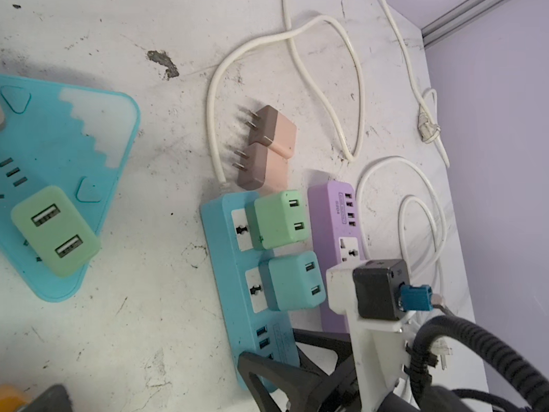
Operator: If a plate must go to the right of both the green plug at x=60, y=236 and the teal plug at x=289, y=273 in the image, which one must it go beside, the green plug at x=60, y=236 or the teal plug at x=289, y=273?
Robot: the teal plug
Operator: Which way do you tap the green plug at x=60, y=236, left or right in this view, to open the gap between it and the teal plug at x=289, y=273?
Robot: left
Operator: In the OpenGL convention, where the camera looks down the negative z axis, which object has the more negative z value, the green plug at x=60, y=236 or the teal plug at x=289, y=273?
Robot: the teal plug
